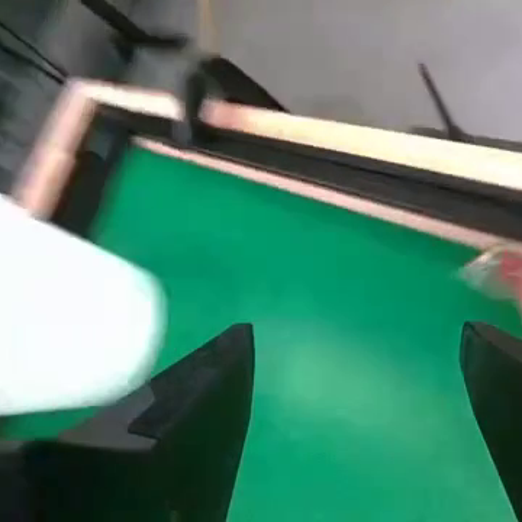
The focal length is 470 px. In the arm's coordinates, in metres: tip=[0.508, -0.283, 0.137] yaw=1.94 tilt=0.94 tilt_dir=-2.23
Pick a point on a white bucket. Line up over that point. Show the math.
White bucket: pixel (21, 321)
Where the gripper would land: (516, 397)
Error right in the image ≈ -0.252 m
Error up in the image ≈ 0.050 m
Image right, in the arm's axes = (cos(yaw), sin(yaw)) = (cos(1.94), sin(1.94)) = (-0.361, 0.933)
Image up, in the arm's axes = (-sin(yaw), cos(yaw)) = (-0.933, -0.361)
Move = error right × image right + error up × image up = -0.252 × (-0.361, 0.933) + 0.050 × (-0.933, -0.361) = (0.044, -0.253) m
Target = tip + move = (0.508, -0.283) + (0.044, -0.253) = (0.552, -0.536) m
Distance to move = √(0.044² + (-0.253)²) = 0.257 m
Lined up to begin with (within 0.02 m)? 0.257 ≥ 0.02, so no
